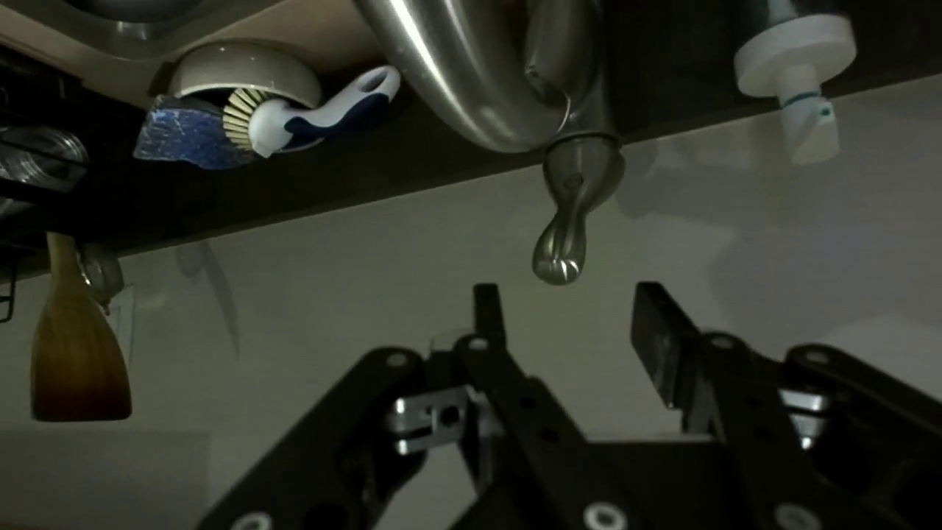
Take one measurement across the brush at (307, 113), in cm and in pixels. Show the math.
Actual size ≈ 14.5 cm
Edges: (223, 127), (390, 101)
Size in the image = √((390 - 223)² + (127 - 101)²) = 169 px
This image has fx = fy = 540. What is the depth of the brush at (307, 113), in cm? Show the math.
Distance from the camera = focal length × actual size / size in the image = 540 × 14.5 / 169 = 46.3 cm
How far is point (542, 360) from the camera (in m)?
0.44
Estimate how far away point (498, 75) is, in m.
0.18
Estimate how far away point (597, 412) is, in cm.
41.5
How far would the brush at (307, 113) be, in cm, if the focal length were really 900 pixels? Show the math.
Distance from the camera = focal length × actual size / size in the image = 900 × 14.5 / 169 = 77.2 cm
